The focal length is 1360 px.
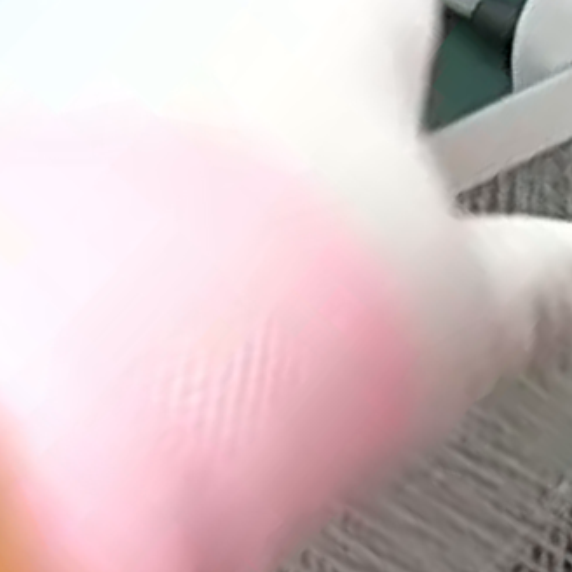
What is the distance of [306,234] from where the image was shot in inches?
5.86

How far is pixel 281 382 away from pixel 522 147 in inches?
4.51

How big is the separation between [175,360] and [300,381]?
0.048 ft

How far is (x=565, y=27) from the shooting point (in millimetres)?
252

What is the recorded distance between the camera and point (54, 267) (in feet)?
0.442

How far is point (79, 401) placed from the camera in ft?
0.422

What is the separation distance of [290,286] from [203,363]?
0.046 ft

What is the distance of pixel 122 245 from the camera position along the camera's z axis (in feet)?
0.451

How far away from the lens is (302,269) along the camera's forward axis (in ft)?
0.481

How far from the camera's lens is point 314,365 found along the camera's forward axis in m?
0.144

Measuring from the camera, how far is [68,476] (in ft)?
0.413

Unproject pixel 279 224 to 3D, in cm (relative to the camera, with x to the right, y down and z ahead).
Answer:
(-0.1, -0.7, 14.7)

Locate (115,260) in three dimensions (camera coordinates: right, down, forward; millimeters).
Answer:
(-17, -3, 136)

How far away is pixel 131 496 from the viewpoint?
0.129 m

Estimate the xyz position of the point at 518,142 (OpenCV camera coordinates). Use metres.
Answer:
(0.042, -0.026, 0.241)

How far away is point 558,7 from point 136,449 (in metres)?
0.155
